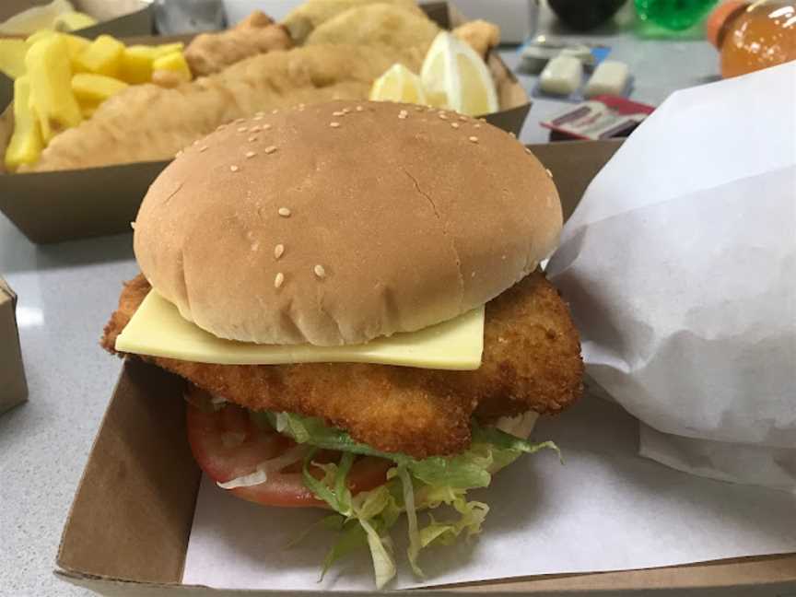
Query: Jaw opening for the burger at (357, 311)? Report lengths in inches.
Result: 4.7 in.
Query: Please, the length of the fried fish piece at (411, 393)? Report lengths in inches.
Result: 4.8 in.
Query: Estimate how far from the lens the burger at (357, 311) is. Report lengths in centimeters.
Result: 26.7 cm.
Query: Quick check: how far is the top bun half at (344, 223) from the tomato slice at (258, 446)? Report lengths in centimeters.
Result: 7.4 cm.
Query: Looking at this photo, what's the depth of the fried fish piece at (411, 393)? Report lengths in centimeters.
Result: 27.5 cm.
